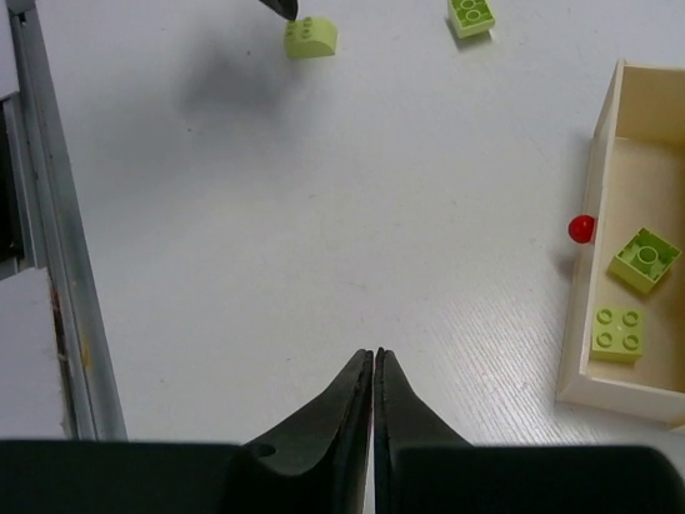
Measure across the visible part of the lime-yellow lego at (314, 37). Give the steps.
Physical span ~ 5.1 cm
Opposite edges: (284, 37), (336, 37)
Span in pixels = 336 - 284 = 52 px
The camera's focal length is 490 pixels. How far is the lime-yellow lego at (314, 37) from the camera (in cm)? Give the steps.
Depth = focal length * physical span / span in pixels = 490 * 5.1 / 52 = 48.1 cm
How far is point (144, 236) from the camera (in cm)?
43.2
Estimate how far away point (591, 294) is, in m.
0.272
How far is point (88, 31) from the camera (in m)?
0.555
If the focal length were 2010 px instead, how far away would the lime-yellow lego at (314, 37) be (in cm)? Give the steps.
Depth = focal length * physical span / span in pixels = 2010 * 5.1 / 52 = 197.1 cm
